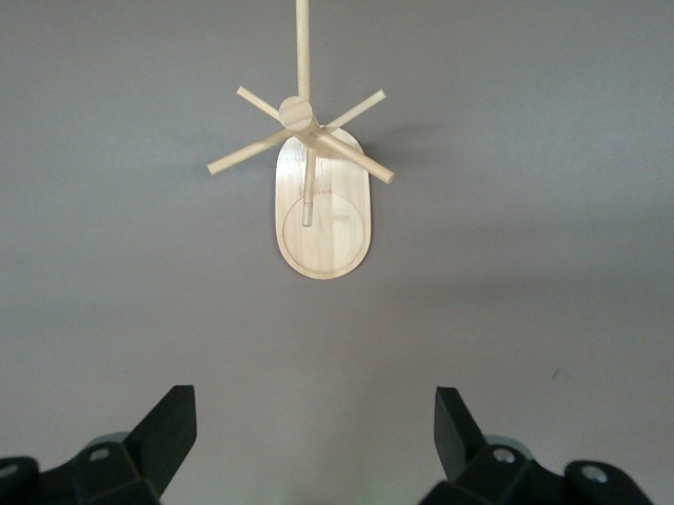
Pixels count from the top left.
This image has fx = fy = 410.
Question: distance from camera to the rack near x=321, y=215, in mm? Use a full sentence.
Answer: The range from the camera to the rack near x=321, y=215 is 589 mm.

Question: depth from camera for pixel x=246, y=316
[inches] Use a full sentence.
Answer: The depth of pixel x=246, y=316 is 24.7 in.

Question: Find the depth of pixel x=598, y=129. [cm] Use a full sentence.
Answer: Looking through the camera, pixel x=598, y=129 is about 57.1 cm away.

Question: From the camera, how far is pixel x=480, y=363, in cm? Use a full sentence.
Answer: The estimated depth of pixel x=480, y=363 from the camera is 63.4 cm.

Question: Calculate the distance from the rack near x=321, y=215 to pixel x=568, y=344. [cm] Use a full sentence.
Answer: Taking depth into account, the rack near x=321, y=215 and pixel x=568, y=344 are 42.8 cm apart.

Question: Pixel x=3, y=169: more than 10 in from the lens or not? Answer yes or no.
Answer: yes

